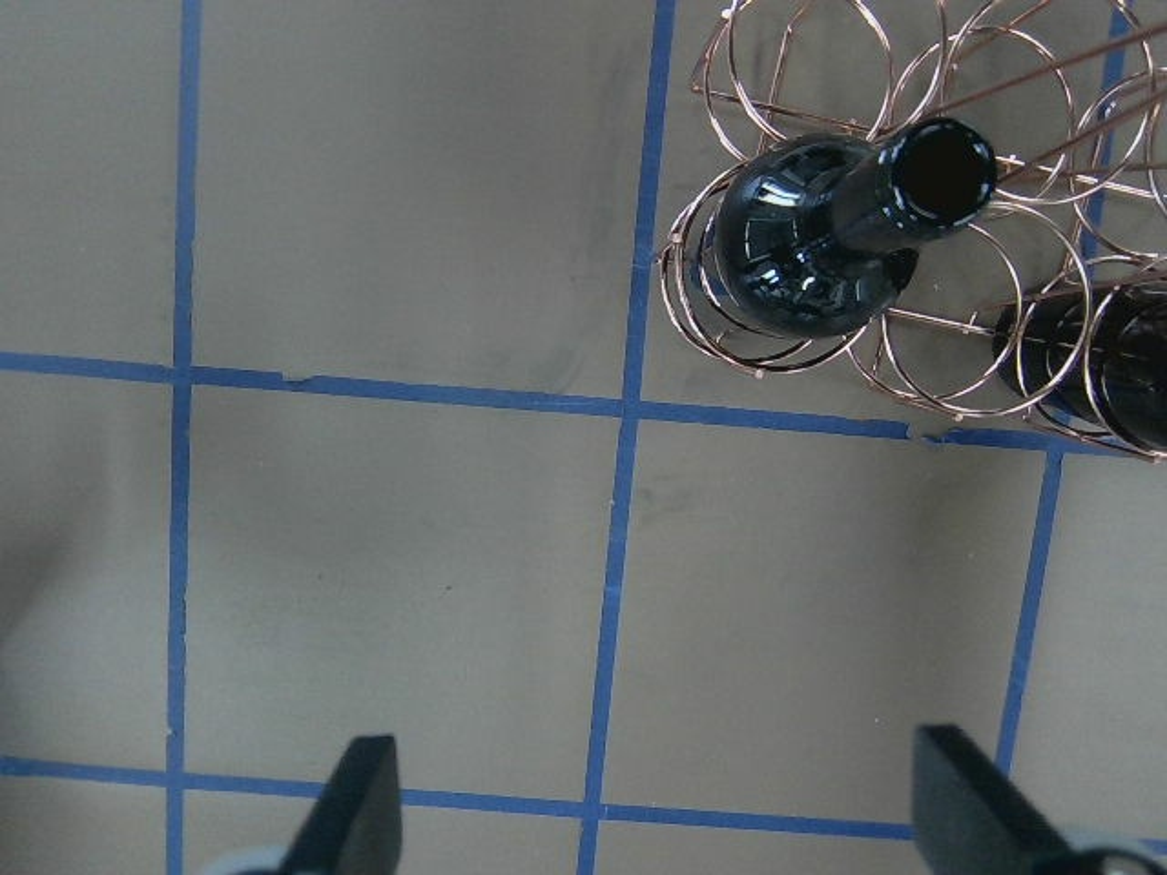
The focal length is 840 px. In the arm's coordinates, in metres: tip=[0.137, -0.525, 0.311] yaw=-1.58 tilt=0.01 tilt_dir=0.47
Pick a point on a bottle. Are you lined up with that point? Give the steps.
Bottle: pixel (825, 219)
Going straight down, the gripper lands at: (612, 494)
Offset right in the picture ≈ 0.061 m
Offset up in the picture ≈ 0.115 m
Picture right, in the arm's axes = (cos(yaw), sin(yaw)) = (cos(-1.58), sin(-1.58)) = (-0.009, -1.000)
Picture up, in the arm's axes = (-sin(yaw), cos(yaw)) = (1.000, -0.009)
Move = offset right · picture right + offset up · picture up = 0.061 · (-0.009, -1.000) + 0.115 · (1.000, -0.009) = (0.114, -0.062) m
Goal = tip + move = (0.137, -0.525) + (0.114, -0.062) = (0.251, -0.587) m
Distance to move = √(0.114² + (-0.062)²) = 0.130 m
Lined up (within 0.02 m)? 0.130 ≥ 0.02, so no
